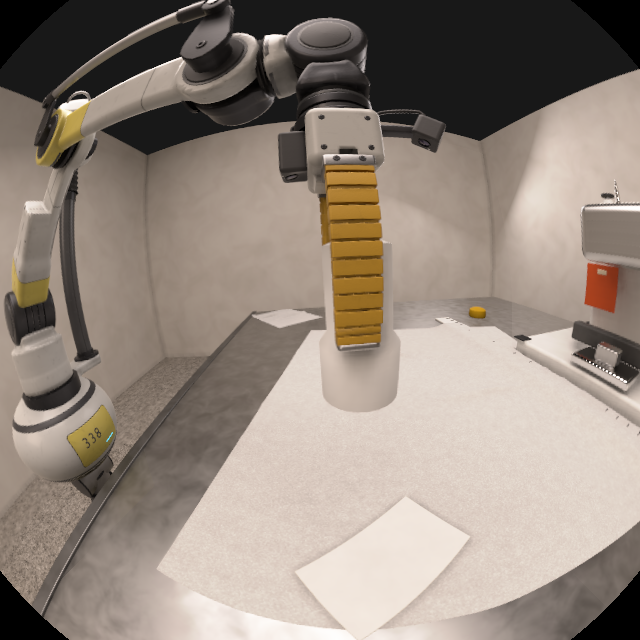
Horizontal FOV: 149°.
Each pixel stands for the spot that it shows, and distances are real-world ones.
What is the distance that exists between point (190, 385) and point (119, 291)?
2397mm

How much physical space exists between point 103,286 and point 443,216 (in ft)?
13.630

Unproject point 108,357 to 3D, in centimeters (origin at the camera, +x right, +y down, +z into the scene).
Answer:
(-224.5, 39.8, 189.8)

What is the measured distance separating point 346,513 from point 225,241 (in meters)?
2.986

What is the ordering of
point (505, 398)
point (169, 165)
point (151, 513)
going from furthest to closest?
point (169, 165)
point (505, 398)
point (151, 513)

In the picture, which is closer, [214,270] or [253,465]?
[253,465]

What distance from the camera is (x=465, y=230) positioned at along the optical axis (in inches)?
110.55

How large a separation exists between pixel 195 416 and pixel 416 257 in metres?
2.984

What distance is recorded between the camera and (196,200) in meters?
2.570

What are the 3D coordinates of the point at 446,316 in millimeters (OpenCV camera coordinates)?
(789, -22, 1389)

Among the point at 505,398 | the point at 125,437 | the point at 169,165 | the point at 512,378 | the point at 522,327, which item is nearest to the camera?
the point at 505,398

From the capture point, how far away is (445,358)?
2.733ft

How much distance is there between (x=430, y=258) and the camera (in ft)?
9.496

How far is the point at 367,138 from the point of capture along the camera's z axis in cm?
12.6

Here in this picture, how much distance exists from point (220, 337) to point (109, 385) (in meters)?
1.568

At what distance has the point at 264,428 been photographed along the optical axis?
543mm

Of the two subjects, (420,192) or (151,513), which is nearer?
(151,513)

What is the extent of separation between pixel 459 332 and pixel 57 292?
2.951m

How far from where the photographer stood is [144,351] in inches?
101.60

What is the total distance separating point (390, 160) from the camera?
255.3 cm

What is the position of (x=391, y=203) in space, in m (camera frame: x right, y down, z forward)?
(0.882, -1.437, 2.702)

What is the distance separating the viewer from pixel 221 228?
2688mm

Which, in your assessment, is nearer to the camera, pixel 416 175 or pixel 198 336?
pixel 416 175
